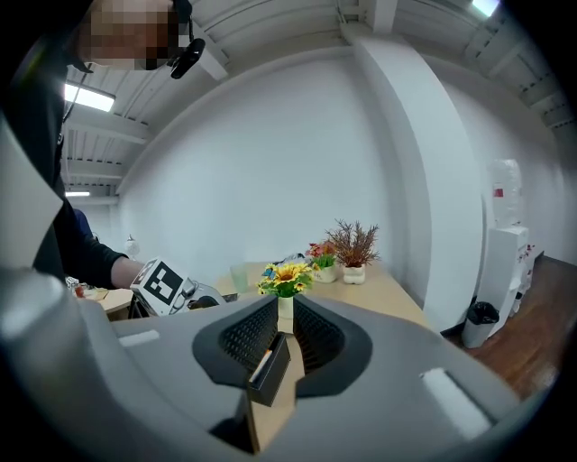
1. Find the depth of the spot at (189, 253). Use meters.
1.418
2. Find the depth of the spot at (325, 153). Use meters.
0.903
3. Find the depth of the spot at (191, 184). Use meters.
1.281
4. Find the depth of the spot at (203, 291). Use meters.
0.240
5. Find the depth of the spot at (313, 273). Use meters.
0.633
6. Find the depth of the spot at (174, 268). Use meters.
0.184
